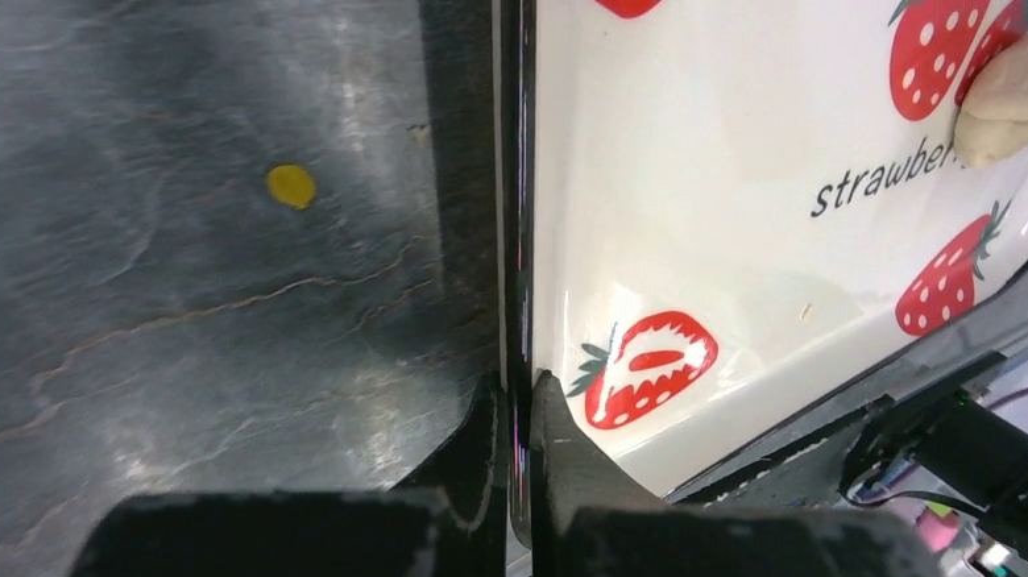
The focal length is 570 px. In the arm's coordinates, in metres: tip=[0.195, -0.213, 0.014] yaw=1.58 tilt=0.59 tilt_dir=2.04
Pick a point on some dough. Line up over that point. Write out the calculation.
Dough: at (1023, 98)
Where the gripper would land: (507, 372)
Offset right in the image: about 0.187 m
Offset up in the image: about 0.051 m
Image right, in the arm's axes = (cos(yaw), sin(yaw)) = (cos(1.58), sin(1.58)) = (-0.009, 1.000)
Image up, in the arm's axes = (-sin(yaw), cos(yaw)) = (-1.000, -0.009)
Move = offset right * image right + offset up * image up = 0.187 * (-0.009, 1.000) + 0.051 * (-1.000, -0.009) = (-0.053, 0.187) m
Goal = tip + move = (0.195, -0.213) + (-0.053, 0.187) = (0.142, -0.026) m
Length of the move = sqrt((-0.053)^2 + 0.187^2) = 0.194 m
Lined up to begin with (within 0.02 m)? 0.194 >= 0.02, so no
